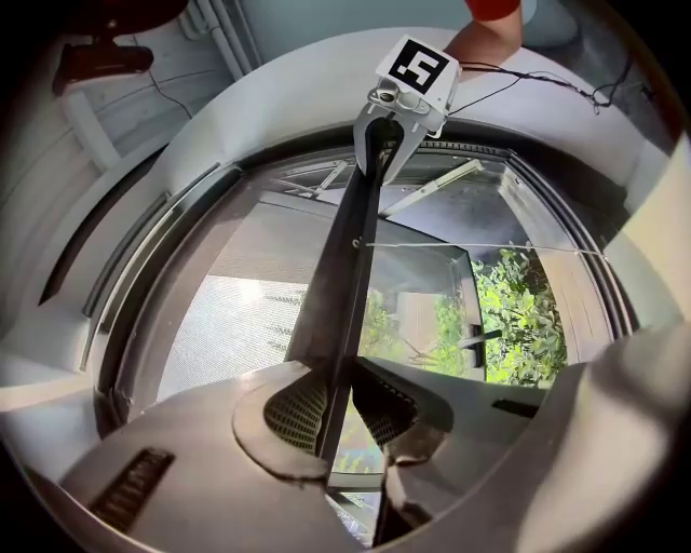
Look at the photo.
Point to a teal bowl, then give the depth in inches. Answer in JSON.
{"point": null, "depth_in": null}

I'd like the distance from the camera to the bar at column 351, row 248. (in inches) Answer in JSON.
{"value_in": 5.4}

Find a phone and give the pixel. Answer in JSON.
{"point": null}

